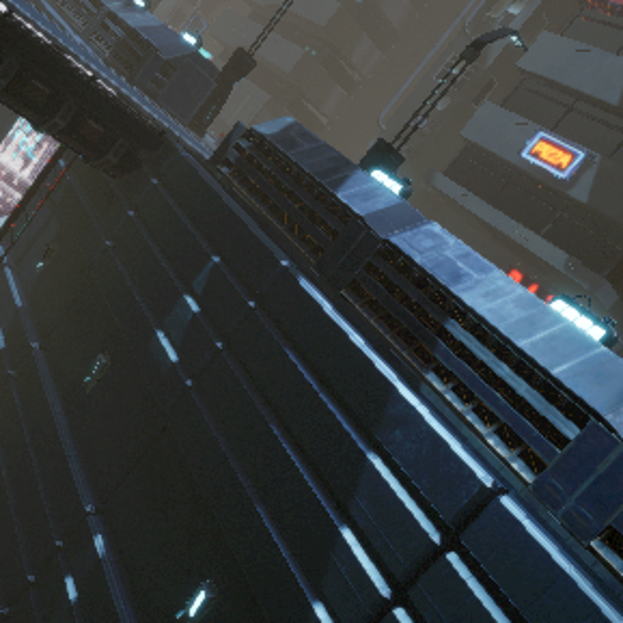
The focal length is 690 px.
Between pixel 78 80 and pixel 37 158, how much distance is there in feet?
25.0

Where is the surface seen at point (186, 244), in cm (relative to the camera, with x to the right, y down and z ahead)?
(-250, -127, 1490)

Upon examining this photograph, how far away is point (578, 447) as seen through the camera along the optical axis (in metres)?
7.77

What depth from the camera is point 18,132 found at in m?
26.1

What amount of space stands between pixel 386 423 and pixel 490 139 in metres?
17.5

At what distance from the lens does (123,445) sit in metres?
13.6

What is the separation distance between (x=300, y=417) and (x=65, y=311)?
946 centimetres

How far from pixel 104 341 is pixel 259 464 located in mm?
6671

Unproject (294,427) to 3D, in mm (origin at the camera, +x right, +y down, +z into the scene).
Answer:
(-228, 1823, 10443)

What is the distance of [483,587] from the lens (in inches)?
293

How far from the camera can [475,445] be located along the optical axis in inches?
343

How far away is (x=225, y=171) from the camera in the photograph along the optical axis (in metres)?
16.1

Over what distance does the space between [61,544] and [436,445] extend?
8.47 metres

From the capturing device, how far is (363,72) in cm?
4139

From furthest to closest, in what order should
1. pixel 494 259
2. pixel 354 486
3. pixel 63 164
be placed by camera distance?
pixel 494 259 > pixel 63 164 > pixel 354 486

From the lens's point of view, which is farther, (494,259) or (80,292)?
(494,259)

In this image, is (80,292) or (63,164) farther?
(63,164)

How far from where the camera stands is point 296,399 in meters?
10.7

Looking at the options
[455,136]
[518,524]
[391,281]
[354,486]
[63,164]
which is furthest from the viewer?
[455,136]

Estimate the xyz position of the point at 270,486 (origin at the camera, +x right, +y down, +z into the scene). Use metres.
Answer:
(-0.59, 2.67, 10.23)

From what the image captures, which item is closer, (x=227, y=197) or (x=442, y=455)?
(x=442, y=455)

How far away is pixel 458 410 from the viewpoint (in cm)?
994

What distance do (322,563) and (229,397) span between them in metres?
3.73
